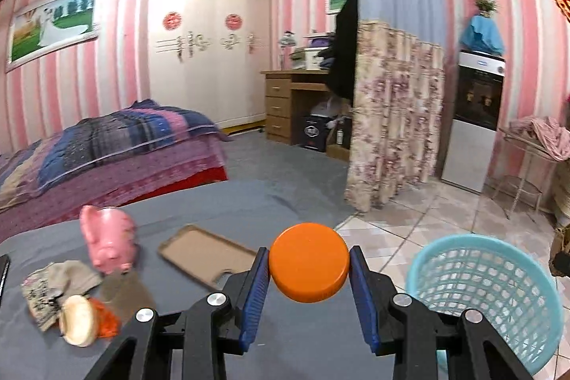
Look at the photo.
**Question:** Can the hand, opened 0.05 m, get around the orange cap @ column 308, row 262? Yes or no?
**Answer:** yes

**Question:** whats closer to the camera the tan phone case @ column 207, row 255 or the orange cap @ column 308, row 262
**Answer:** the orange cap

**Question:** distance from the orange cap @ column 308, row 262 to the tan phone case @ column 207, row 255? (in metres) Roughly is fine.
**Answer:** 0.24 m

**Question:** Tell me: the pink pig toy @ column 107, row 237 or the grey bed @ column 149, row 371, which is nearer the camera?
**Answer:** the grey bed

